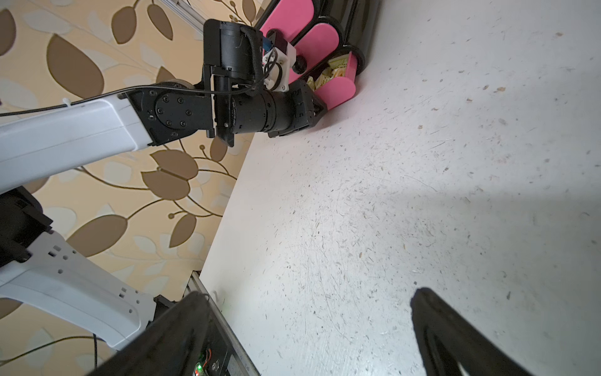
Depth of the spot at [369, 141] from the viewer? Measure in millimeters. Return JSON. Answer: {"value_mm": 317}
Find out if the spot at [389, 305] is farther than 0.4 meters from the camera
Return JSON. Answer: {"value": false}
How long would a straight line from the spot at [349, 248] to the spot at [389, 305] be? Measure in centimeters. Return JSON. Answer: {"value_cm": 7.7}
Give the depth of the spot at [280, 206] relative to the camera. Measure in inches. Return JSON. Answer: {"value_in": 17.3}
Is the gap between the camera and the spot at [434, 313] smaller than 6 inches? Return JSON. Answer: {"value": true}
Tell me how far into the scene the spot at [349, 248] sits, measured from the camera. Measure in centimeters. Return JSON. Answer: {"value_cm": 27.5}
